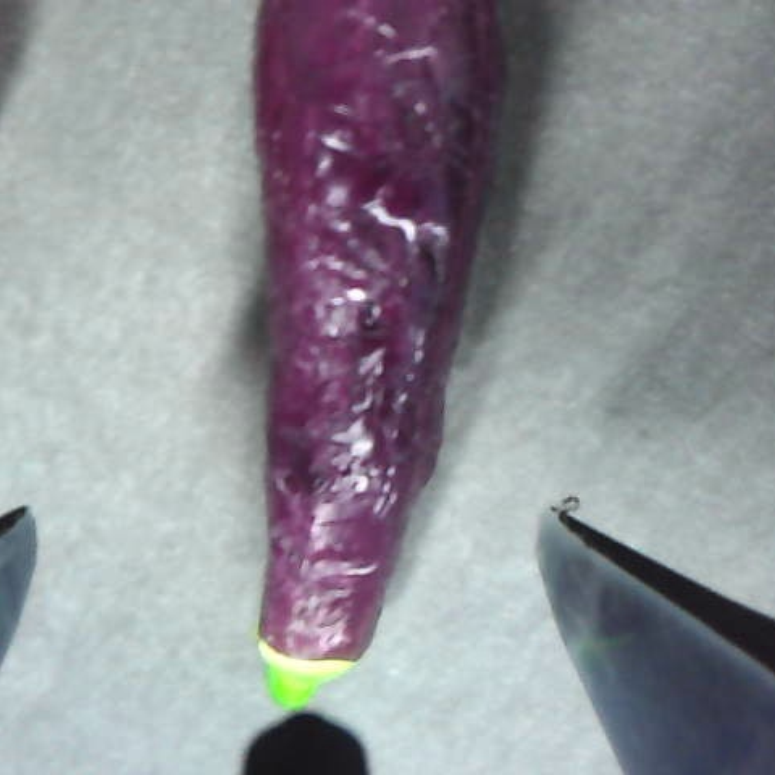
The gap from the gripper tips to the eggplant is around 7.6cm.
